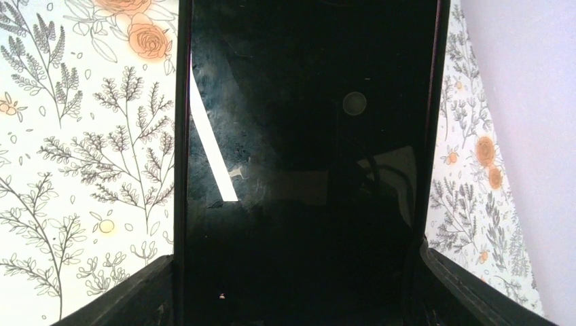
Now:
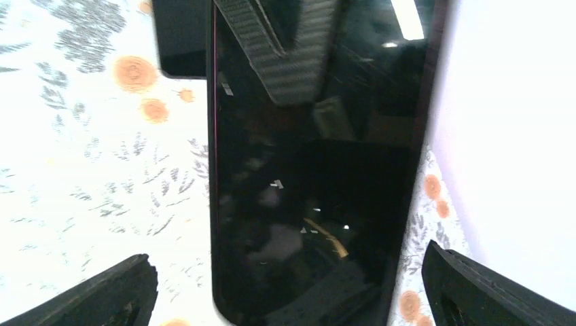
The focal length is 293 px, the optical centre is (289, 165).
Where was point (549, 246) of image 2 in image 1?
out of view
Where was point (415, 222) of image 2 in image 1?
[463, 193]
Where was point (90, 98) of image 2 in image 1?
[60, 18]
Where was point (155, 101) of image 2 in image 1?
[151, 27]
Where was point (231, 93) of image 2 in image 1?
moved
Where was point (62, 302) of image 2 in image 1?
on the gripper
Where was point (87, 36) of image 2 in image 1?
out of view
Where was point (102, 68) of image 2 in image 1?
out of view
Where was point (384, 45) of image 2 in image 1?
moved
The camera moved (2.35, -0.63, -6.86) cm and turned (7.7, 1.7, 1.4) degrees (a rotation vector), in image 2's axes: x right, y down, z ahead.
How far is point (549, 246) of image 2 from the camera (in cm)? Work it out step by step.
Match in image 1: out of view, so can't triangulate
Depth ≈ 38.3 cm
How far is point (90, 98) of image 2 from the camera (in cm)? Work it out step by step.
Match in image 1: (60, 18)
Lens distortion: small
With the camera's turn undone = (60, 18) rotated by (-7.7, -1.7, -1.4) degrees = (56, 67)
Disparity in x = 56 − 90 = -34 px
Pixels from centre = 56 − 289 = -233 px
Depth = (focal length × move right − pixels from centre × move ahead) ÷ disparity = (293 × 2.35 − (-233) × (-6.86)) ÷ (-34) = (688.55 − 1598.38) ÷ (-34) = -909.83 ÷ (-34) = 26.8 cm
